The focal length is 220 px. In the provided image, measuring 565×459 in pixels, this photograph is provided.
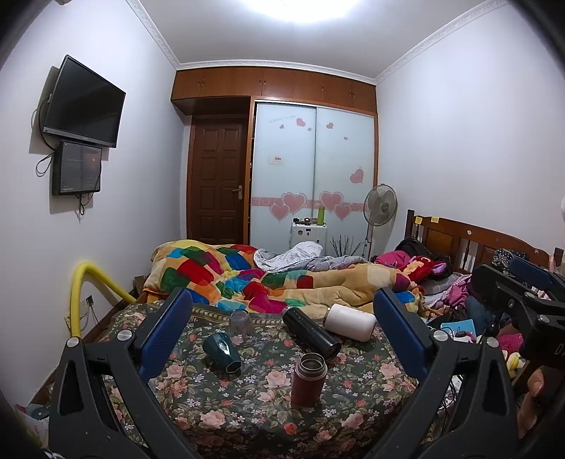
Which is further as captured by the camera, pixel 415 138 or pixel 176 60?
pixel 176 60

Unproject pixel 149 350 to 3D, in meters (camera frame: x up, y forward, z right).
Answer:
(-0.051, 0.066, -0.055)

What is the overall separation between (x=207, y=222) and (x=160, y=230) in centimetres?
80.4

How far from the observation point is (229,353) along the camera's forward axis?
1.337 ft

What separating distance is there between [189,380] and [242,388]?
0.12 metres

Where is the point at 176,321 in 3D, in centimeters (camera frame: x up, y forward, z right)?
(-4.8, 9.4, -5.4)

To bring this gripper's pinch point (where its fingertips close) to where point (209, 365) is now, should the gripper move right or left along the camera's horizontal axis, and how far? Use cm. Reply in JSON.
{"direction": "left", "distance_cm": 17.1}

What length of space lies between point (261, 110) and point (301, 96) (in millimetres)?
496

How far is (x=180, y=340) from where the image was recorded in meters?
0.50

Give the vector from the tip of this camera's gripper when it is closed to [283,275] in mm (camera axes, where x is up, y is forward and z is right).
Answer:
(-210, 954, 3)

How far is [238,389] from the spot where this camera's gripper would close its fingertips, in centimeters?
39.2

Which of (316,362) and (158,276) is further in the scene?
(158,276)

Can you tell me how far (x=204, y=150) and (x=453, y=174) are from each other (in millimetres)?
2916

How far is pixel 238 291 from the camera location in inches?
38.83

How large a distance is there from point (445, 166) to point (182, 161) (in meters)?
3.08

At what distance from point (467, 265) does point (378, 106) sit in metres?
2.16

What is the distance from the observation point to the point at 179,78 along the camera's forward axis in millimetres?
1963

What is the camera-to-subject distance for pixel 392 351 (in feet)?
1.50

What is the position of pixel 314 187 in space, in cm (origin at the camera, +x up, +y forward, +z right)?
(45.5, 240.2, 36.1)

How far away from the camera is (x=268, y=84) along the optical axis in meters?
2.10

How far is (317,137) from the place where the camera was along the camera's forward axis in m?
2.31

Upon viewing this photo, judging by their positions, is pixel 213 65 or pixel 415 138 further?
pixel 213 65

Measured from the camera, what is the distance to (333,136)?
2.32 m

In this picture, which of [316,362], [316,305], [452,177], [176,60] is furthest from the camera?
[176,60]

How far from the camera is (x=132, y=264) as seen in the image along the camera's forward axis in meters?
1.57

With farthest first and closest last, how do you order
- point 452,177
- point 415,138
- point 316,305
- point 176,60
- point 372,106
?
point 372,106, point 176,60, point 415,138, point 452,177, point 316,305

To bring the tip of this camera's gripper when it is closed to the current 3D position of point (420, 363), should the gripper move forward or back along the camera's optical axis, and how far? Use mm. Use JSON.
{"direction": "back", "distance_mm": 70}
